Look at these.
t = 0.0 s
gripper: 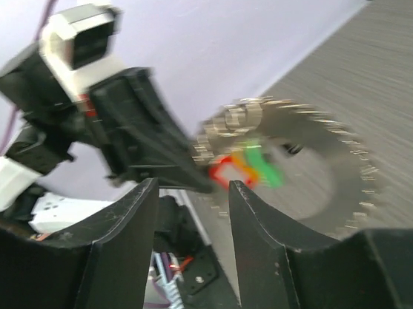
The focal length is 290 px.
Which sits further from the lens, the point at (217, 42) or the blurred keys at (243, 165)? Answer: the point at (217, 42)
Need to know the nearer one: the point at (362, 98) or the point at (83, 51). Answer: the point at (83, 51)
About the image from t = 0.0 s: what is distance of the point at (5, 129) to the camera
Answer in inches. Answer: 25.4 in
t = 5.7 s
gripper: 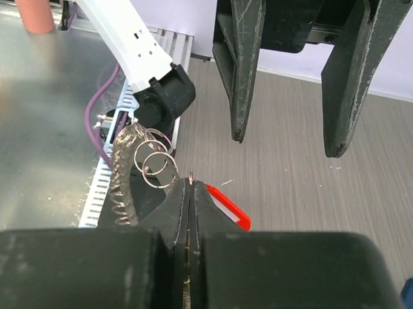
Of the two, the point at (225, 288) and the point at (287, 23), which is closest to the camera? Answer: the point at (225, 288)
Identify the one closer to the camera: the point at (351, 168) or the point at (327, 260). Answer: the point at (327, 260)
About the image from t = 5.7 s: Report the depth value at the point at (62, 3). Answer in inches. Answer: 24.9 in
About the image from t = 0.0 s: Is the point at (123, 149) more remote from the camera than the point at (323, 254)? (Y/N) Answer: Y
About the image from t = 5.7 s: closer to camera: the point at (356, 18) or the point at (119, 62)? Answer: the point at (356, 18)
